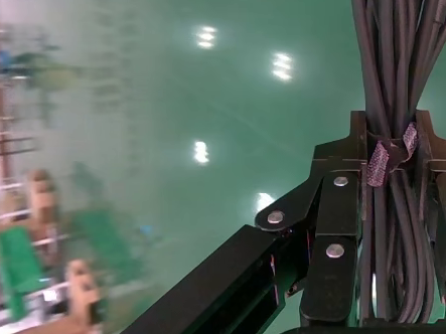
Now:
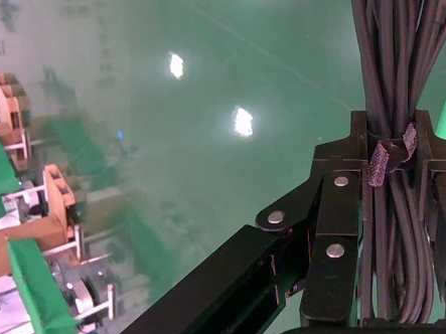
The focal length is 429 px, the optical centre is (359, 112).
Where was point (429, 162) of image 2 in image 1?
on the gripper
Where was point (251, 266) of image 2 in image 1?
on the gripper
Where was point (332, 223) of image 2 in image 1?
on the gripper
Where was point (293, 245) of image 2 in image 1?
on the gripper
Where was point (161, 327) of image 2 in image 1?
on the gripper
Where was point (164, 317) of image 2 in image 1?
on the gripper
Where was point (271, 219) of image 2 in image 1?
on the gripper
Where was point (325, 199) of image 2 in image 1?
on the gripper
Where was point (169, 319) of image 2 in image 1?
on the gripper
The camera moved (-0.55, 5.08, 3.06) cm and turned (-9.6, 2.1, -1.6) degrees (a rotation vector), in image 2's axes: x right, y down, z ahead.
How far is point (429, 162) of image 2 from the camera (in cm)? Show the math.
In image 1: it moves with the camera, so can't triangulate
Depth by eye ≈ 13.3 cm
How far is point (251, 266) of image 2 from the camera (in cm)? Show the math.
In image 1: it moves with the camera, so can't triangulate
Depth by eye ≈ 9.2 cm
